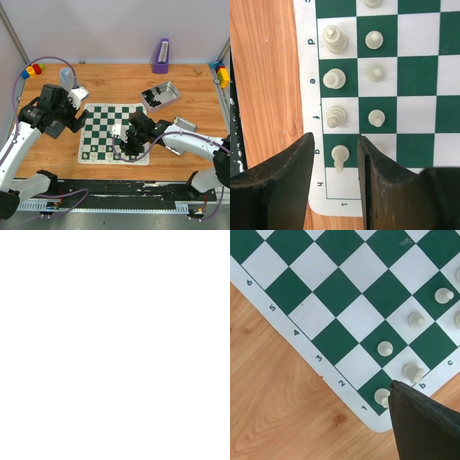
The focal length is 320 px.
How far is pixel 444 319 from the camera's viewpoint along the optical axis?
35.1 centimetres

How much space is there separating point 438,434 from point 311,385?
10.14 inches

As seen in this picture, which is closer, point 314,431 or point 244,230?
point 244,230

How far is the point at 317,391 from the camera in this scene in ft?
1.152

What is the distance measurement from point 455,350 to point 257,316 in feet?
0.703

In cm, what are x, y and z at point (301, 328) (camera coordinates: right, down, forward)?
(-4.7, -1.7, 34.1)

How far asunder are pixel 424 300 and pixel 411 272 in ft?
0.107

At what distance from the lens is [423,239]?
1.114ft

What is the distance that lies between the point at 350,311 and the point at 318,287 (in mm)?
43

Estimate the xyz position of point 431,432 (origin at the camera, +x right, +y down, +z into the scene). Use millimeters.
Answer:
(27, 28, 106)

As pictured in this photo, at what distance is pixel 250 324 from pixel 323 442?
0.156m

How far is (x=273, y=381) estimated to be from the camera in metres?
0.346

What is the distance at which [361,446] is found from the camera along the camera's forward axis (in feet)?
1.187

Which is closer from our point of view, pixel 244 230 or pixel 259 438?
pixel 244 230

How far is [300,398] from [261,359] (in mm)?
61

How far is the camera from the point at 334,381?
1.148 ft

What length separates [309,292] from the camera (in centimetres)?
33.7

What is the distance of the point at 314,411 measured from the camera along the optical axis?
1.160ft

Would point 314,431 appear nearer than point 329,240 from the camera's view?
No

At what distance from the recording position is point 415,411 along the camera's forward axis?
119 mm

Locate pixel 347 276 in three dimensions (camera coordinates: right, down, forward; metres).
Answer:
(0.001, -0.072, 0.338)
